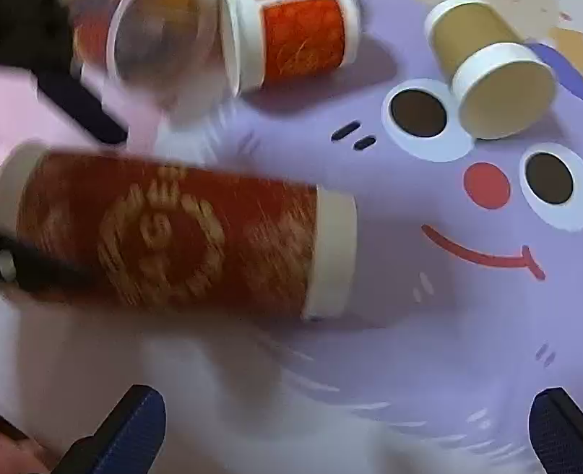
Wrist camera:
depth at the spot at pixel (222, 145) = 30.0 cm
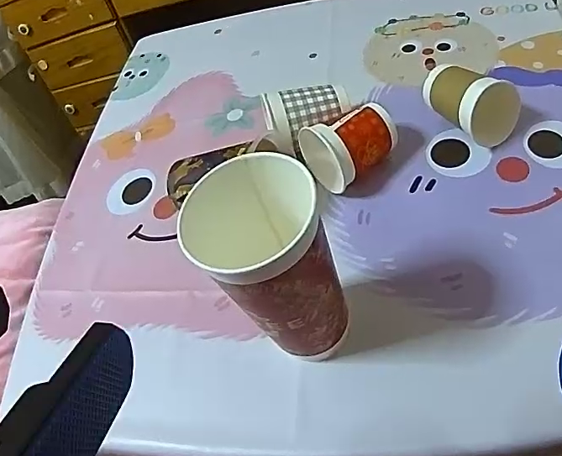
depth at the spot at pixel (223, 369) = 47.5 cm
